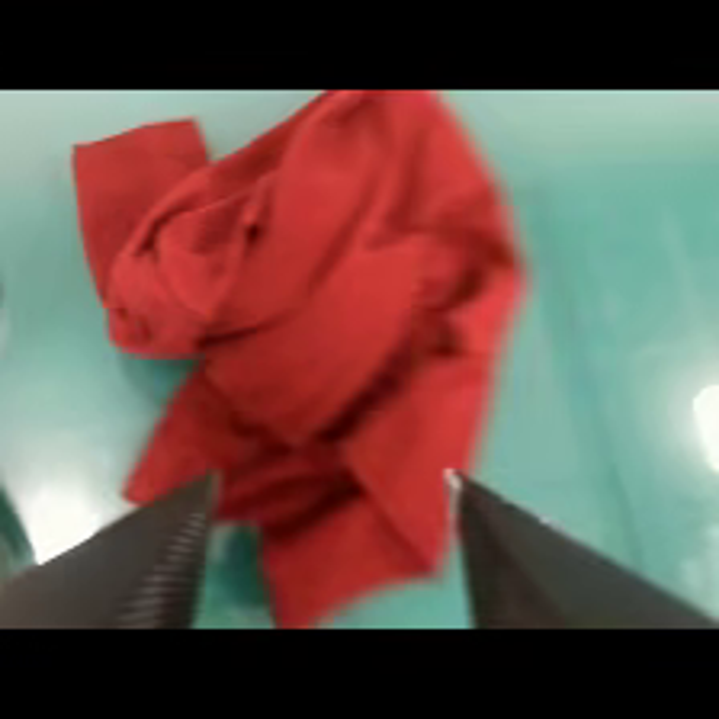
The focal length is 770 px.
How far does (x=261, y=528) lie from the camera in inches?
13.52

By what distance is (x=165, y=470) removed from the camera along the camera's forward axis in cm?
34.2

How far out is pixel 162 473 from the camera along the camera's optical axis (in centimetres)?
34.2

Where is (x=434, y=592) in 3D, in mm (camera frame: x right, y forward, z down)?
(47, 361, 103)

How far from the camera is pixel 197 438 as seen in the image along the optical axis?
0.35m

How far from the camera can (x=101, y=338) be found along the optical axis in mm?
372

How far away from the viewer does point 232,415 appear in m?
0.35

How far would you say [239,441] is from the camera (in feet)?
1.15

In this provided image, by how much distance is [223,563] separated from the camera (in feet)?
1.12

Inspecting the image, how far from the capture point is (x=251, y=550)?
346 mm
